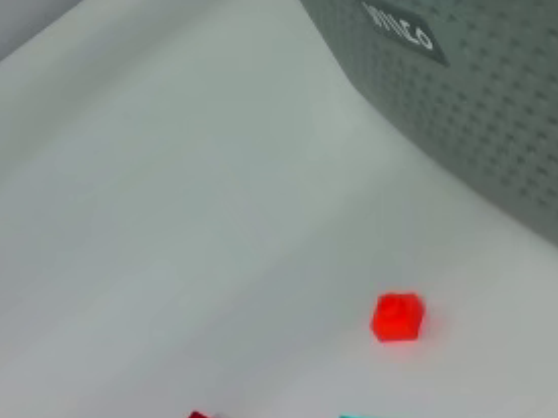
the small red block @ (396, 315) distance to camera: 18.4 inches
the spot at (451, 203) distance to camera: 20.1 inches
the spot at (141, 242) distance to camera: 23.7 inches
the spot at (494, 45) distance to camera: 14.3 inches
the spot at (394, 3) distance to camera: 16.1 inches
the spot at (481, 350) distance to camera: 17.7 inches
